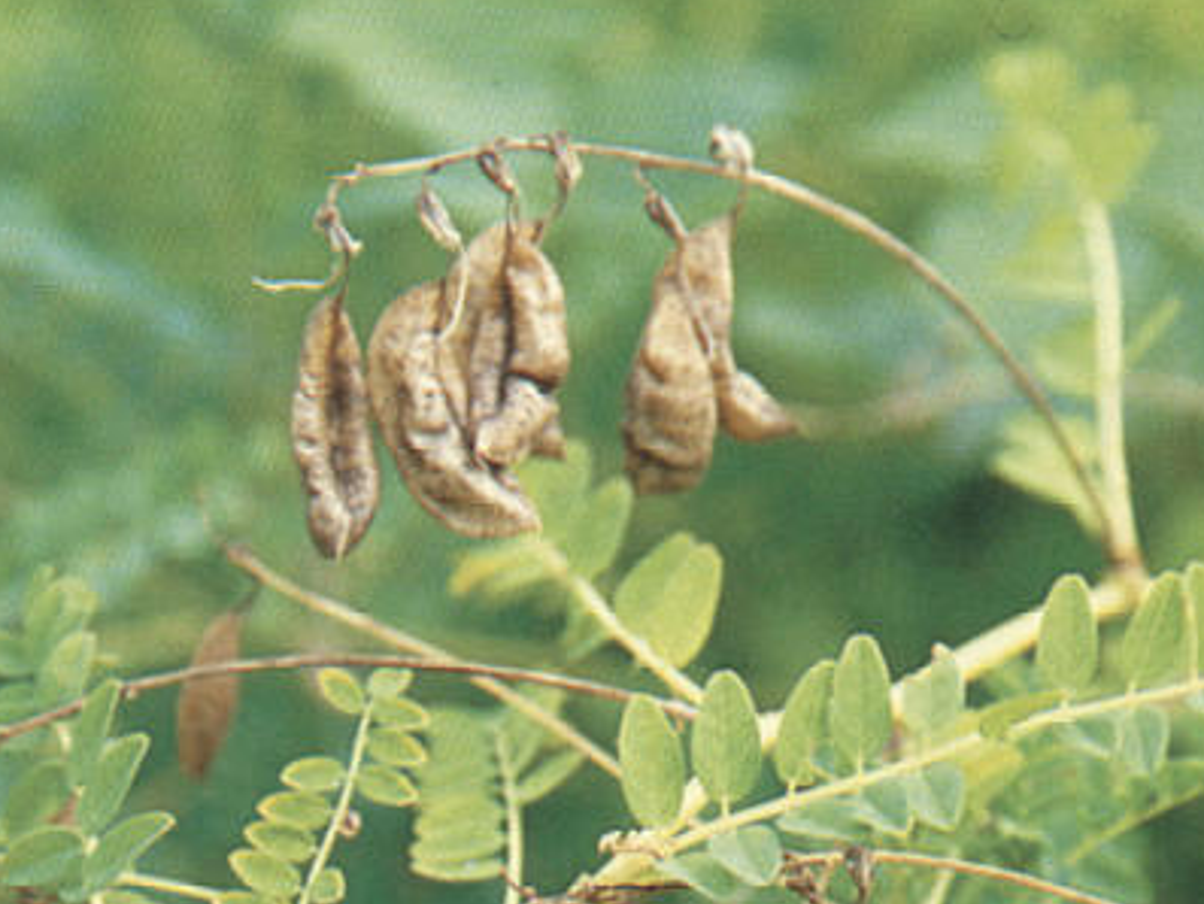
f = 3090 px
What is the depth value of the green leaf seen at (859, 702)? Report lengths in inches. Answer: 11.4 inches
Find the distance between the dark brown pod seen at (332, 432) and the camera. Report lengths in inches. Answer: 11.7 inches
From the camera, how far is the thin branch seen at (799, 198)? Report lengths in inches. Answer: 12.2 inches
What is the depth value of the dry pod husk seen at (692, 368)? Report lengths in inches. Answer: 11.9 inches
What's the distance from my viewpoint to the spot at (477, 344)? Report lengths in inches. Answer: 11.6 inches
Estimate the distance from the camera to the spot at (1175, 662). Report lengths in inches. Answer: 11.8 inches
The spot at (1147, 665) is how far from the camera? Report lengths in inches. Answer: 11.8 inches
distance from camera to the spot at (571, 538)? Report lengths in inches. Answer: 13.2 inches
